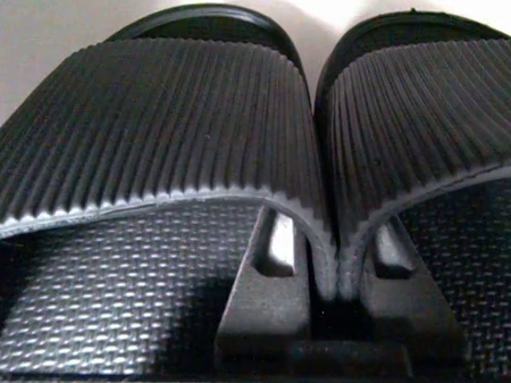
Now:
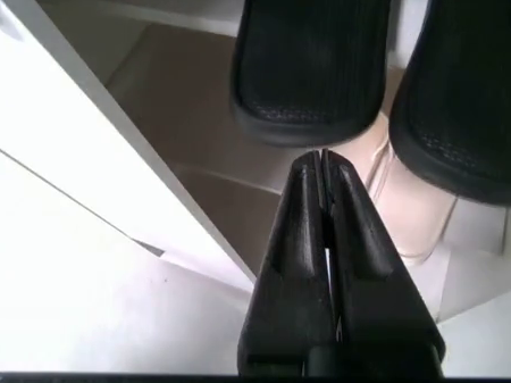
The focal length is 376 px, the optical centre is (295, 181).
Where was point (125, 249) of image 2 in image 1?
out of view
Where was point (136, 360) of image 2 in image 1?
out of view
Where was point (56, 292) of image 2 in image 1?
out of view
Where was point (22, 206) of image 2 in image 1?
out of view
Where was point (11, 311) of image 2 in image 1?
out of view
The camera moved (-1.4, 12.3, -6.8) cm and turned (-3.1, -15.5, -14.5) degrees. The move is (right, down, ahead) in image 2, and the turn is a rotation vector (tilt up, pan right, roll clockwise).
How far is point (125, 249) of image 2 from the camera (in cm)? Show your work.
Match in image 1: out of view, so can't triangulate
Depth by eye ~ 88.1 cm
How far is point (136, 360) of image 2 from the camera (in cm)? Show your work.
Match in image 1: out of view, so can't triangulate
Depth by eye ~ 76.9 cm
